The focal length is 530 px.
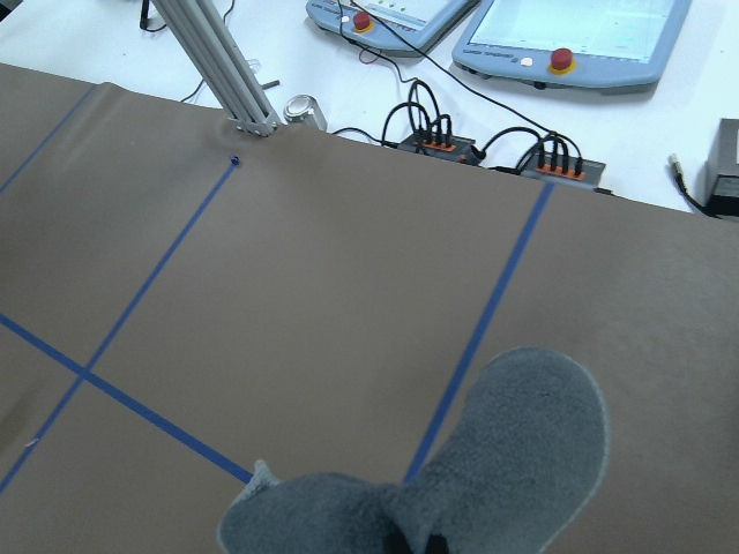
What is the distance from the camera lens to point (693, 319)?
17.87 inches

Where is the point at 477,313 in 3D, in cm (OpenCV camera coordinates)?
(10.4, 3.7, 52.0)

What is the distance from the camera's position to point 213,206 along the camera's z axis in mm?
723

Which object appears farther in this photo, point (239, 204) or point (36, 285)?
point (36, 285)

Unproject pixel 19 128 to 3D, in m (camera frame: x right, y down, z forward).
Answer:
(-0.672, -0.280, 1.015)

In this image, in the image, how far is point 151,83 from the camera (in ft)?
3.607

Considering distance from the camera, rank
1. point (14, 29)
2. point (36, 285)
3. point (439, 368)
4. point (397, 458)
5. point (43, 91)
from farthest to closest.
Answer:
point (14, 29) > point (43, 91) > point (36, 285) > point (439, 368) > point (397, 458)

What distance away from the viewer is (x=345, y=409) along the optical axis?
0.511m

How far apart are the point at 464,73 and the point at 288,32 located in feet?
1.407

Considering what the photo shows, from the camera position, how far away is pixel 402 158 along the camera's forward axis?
65.7 cm

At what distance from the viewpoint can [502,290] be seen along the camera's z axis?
1.719ft

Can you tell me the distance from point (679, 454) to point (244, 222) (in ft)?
1.738

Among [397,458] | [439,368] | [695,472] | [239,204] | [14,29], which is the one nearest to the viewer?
[695,472]

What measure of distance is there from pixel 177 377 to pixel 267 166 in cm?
30.5

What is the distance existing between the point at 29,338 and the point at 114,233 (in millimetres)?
176

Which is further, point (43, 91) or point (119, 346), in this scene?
point (43, 91)

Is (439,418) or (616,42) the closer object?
(439,418)

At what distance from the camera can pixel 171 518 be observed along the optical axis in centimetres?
50.8

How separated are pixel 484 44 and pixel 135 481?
0.761 metres

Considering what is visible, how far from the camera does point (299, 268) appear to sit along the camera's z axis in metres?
0.619

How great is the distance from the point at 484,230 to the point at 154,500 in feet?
1.411

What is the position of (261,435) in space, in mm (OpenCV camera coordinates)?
(-107, 158, 524)

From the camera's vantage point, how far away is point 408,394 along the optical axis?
0.499 m
